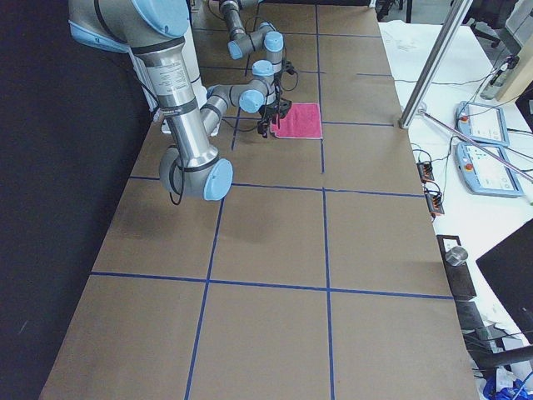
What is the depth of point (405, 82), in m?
1.803
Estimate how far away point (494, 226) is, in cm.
125.6
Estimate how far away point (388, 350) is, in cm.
90.2
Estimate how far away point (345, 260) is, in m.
1.060
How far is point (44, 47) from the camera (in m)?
0.837
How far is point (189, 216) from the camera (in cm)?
116.1
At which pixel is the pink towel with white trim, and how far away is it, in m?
(303, 120), 1.464 m
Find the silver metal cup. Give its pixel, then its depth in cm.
(456, 255), 108.2 cm
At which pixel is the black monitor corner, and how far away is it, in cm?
(507, 267), 89.0 cm
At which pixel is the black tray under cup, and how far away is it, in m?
(461, 283), 1.055 m
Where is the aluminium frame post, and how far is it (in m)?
(455, 13), 1.024 m
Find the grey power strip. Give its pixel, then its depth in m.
(491, 88), 1.672 m
